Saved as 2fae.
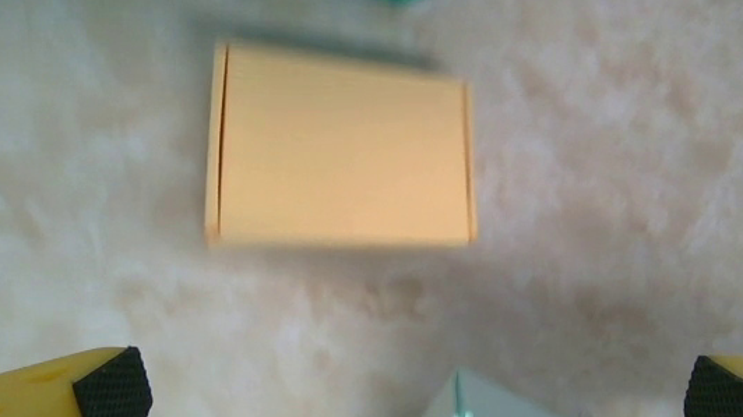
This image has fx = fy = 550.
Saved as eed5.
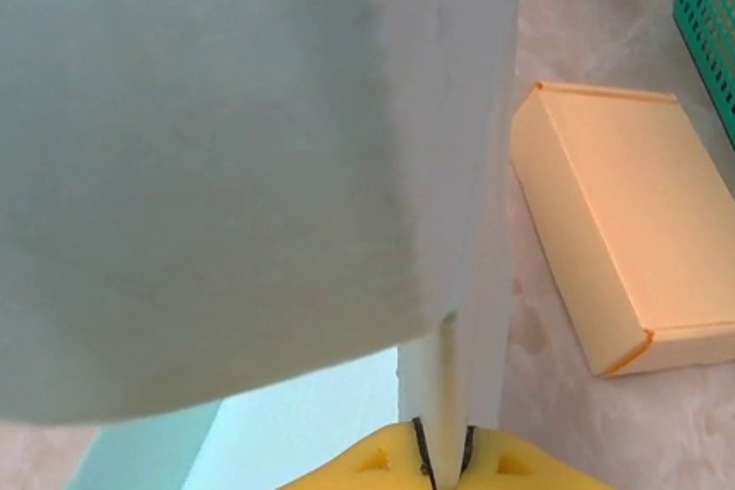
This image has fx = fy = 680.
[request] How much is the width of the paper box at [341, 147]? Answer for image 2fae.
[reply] 15.1 cm
